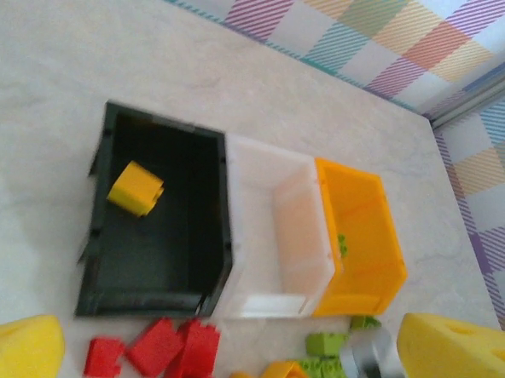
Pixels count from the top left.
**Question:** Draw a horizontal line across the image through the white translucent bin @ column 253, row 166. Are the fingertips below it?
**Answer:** Yes.

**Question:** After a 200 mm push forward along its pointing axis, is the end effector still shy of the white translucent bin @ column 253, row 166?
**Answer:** Yes.

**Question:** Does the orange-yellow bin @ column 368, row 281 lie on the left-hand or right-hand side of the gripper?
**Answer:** right

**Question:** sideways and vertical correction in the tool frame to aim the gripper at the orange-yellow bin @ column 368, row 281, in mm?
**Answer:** right by 186 / down by 210

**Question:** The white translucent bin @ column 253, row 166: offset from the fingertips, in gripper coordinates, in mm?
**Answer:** right by 32 / down by 60 / forward by 308

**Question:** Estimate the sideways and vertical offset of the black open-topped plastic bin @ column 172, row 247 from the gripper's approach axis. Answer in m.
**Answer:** left by 0.058 / down by 0.123

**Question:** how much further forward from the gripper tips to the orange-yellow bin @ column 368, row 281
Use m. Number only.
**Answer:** 0.282

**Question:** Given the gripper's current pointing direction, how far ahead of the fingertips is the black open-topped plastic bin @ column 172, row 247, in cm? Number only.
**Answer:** 23.1

